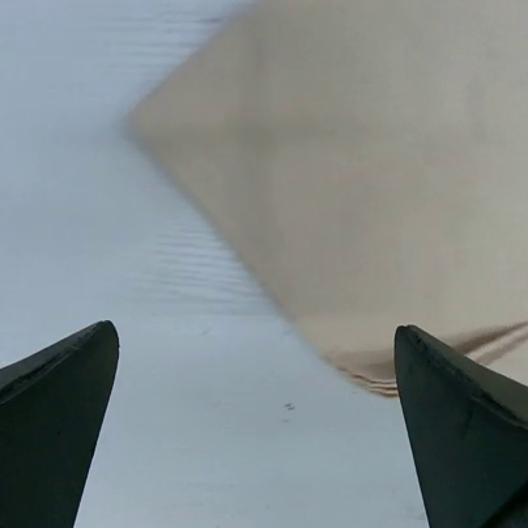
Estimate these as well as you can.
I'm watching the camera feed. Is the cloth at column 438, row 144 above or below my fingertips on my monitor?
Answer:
above
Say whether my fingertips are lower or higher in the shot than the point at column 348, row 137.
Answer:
lower
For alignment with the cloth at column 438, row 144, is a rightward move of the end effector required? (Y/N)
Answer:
Y
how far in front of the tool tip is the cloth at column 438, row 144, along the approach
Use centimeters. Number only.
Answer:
13.3
